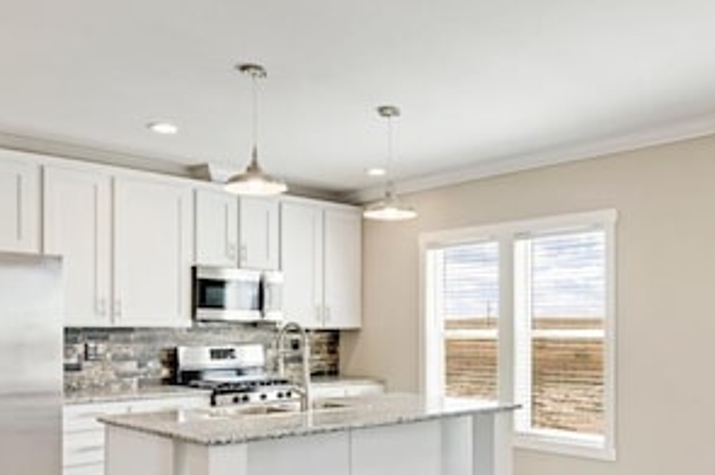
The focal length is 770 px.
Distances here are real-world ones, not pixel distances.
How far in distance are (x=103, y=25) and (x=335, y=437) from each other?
6.70ft

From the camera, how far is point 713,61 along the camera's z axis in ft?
11.7

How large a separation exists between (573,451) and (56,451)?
10.5 feet

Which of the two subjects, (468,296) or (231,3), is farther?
(468,296)

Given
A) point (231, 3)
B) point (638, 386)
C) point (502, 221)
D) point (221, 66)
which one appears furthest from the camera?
point (502, 221)

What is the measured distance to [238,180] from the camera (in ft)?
11.4

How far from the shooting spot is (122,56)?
12.1 ft

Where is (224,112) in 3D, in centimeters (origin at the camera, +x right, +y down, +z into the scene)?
(-73, -68, 452)

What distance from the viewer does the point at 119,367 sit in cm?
560

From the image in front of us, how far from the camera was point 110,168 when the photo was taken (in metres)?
5.37

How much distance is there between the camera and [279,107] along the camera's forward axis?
440 centimetres

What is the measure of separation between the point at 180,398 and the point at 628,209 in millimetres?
3176

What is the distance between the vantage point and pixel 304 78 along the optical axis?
3906 mm

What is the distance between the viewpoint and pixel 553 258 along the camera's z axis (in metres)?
5.25

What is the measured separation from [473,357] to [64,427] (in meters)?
2.83

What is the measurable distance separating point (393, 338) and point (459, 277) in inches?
33.3

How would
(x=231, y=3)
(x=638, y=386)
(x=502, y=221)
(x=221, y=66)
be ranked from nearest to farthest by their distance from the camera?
1. (x=231, y=3)
2. (x=221, y=66)
3. (x=638, y=386)
4. (x=502, y=221)

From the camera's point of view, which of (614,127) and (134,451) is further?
(614,127)

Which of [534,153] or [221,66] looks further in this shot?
[534,153]

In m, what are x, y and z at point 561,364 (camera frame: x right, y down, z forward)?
(1.40, 0.87, 5.10)

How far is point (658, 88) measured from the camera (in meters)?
3.96

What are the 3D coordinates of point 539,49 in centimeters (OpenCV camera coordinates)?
(81, -82, 349)

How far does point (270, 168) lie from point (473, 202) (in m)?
1.54
